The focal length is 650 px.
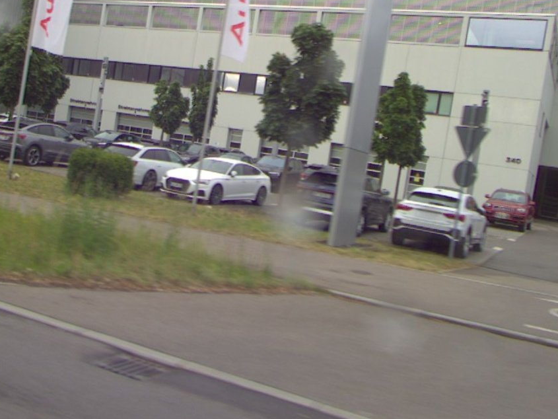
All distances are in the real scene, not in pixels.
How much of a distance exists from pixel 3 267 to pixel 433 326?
4942mm

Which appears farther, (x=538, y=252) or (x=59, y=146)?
(x=59, y=146)

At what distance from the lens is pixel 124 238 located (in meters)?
8.16

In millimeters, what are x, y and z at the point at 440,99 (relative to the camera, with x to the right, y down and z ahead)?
(10416, -7023, 44739)

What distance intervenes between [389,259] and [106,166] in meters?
7.32

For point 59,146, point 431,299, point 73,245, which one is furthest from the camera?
point 59,146

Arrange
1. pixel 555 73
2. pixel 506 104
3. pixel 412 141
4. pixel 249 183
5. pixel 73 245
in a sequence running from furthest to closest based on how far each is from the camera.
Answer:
pixel 555 73
pixel 506 104
pixel 412 141
pixel 249 183
pixel 73 245

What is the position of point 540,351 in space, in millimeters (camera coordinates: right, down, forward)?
(2628, 1389, 7237)

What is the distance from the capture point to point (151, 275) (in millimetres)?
7732

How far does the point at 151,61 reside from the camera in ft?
174

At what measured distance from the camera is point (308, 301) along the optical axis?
25.9ft

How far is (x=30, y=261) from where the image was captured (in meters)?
7.57

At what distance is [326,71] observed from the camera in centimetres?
1987

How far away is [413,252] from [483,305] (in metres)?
7.07

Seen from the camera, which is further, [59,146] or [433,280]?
[59,146]

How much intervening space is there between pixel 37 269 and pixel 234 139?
4346cm

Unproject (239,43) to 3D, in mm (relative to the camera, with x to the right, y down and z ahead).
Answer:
(-978, -3873, 15658)

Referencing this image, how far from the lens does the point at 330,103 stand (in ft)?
64.3

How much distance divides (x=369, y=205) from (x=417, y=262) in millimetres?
5569

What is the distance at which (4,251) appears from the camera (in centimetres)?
789

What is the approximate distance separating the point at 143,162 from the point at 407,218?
27.5ft

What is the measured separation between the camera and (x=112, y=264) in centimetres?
800

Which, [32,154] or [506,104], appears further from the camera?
[506,104]
